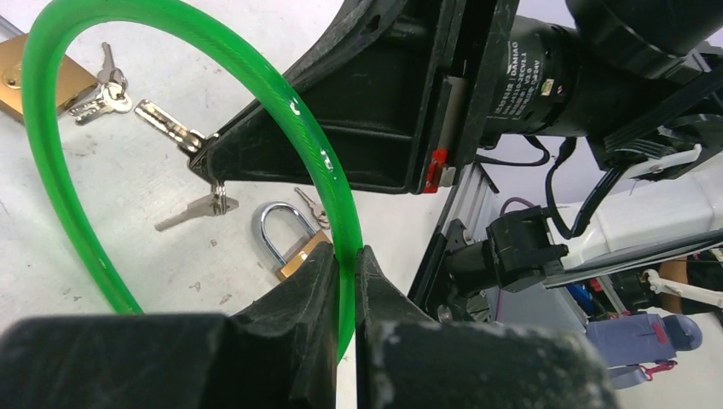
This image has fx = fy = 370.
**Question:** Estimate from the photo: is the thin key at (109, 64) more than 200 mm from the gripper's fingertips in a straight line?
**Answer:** yep

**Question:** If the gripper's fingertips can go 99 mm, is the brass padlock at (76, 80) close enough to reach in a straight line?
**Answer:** nope

